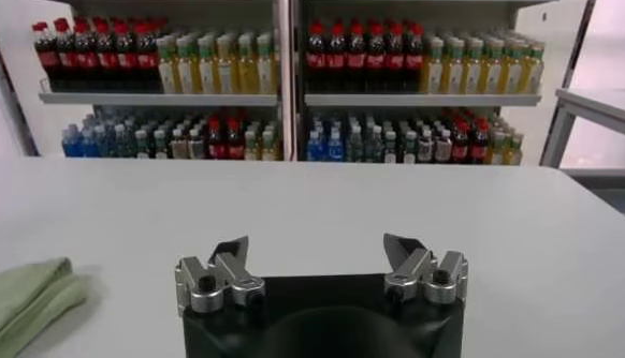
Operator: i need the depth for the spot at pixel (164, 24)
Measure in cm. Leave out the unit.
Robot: 146.9
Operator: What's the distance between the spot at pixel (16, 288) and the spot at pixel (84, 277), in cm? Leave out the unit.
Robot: 4.7
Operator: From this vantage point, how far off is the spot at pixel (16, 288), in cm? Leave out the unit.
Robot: 30.1
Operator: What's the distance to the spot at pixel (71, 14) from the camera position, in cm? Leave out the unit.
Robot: 162.7
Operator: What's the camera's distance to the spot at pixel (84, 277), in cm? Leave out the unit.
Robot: 33.1
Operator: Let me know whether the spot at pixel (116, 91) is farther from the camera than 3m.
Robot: No
